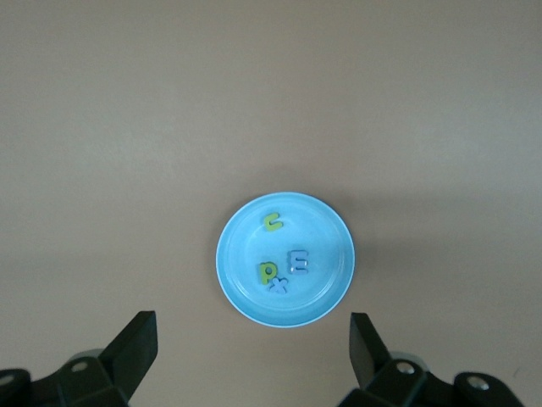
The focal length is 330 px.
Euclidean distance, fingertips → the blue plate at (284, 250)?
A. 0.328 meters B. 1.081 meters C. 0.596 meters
A.
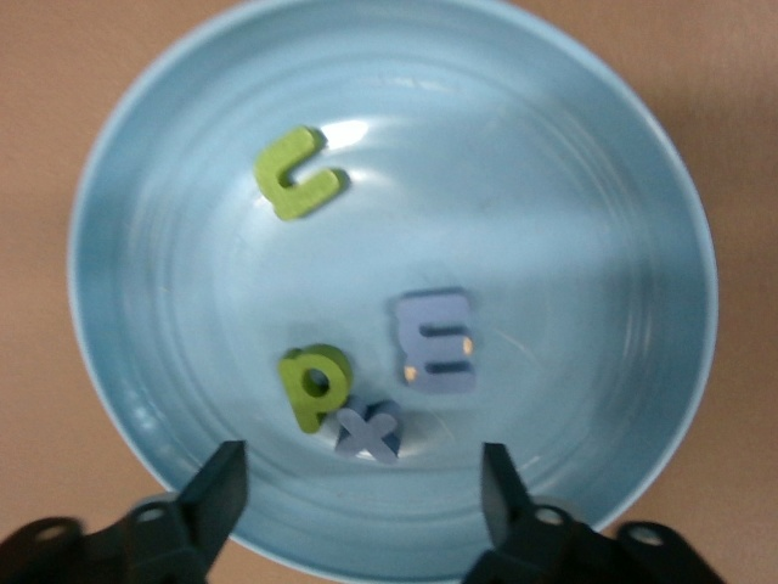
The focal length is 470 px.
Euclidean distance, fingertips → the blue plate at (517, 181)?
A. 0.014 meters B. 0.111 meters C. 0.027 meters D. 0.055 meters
B.
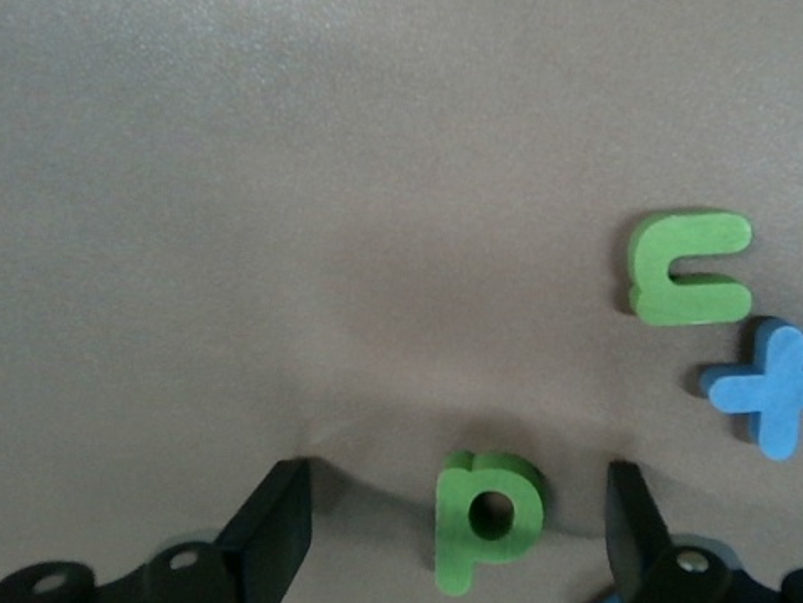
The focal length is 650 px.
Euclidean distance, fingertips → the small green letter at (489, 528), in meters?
0.017 meters
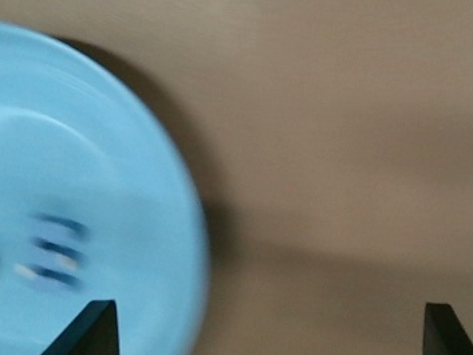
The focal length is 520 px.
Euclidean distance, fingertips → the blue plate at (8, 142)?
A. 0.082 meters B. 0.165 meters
B.
